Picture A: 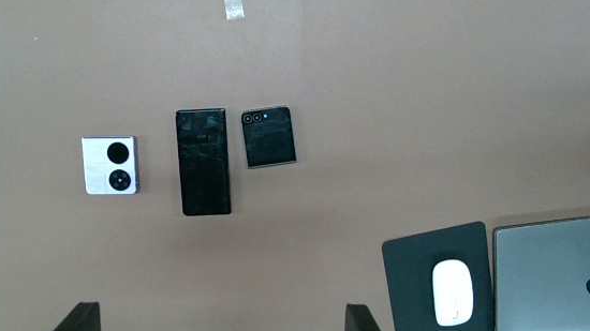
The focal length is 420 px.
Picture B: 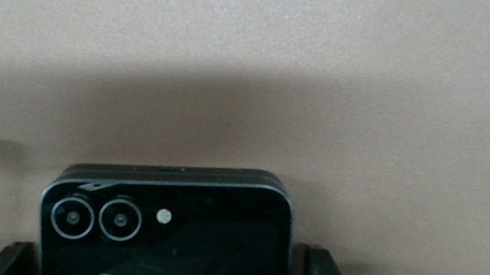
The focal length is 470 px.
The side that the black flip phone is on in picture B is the left.
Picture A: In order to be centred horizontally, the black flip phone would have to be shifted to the right.
